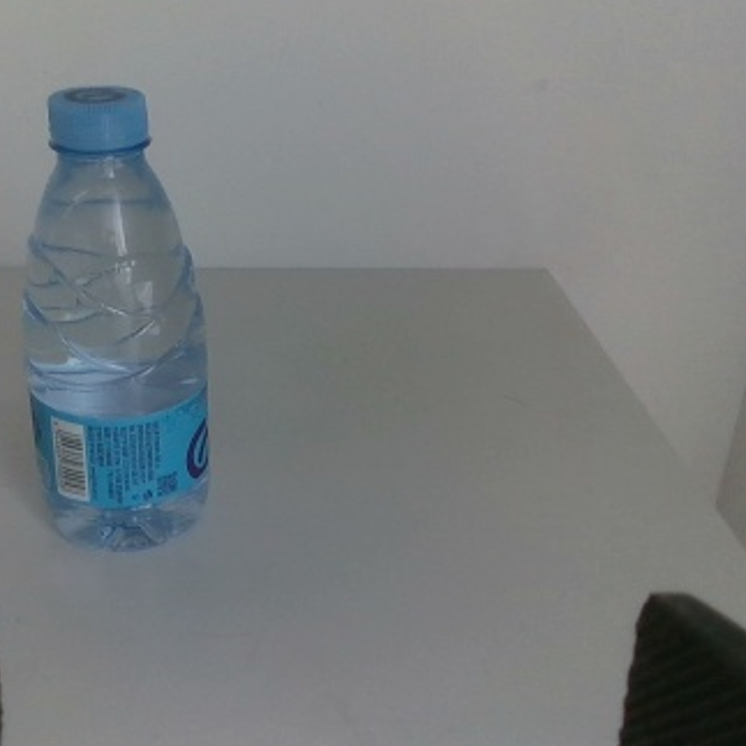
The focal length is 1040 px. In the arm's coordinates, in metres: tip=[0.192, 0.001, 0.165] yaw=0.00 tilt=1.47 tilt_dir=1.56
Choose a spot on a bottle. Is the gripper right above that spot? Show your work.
Bottle: pixel (112, 303)
Where the gripper would land: below the picture
Offset right in the picture ≈ -0.056 m
Offset up in the picture ≈ 0.235 m
Picture right, in the arm's axes = (cos(yaw), sin(yaw)) = (cos(0.00), sin(0.00)) = (1.000, 0.000)
Picture up, in the arm's axes = (-sin(yaw), cos(yaw)) = (0.000, 1.000)
Move = offset right × picture right + offset up × picture up = -0.056 × (1.000, 0.000) + 0.235 × (0.000, 1.000) = (-0.056, 0.235) m
New position = tip + move = (0.192, 0.001) + (-0.056, 0.235) = (0.136, 0.236) m
Length of the move = √((-0.056)² + 0.235²) = 0.242 m
Lined up (within 0.02 m)? 0.242 ≥ 0.02, so no
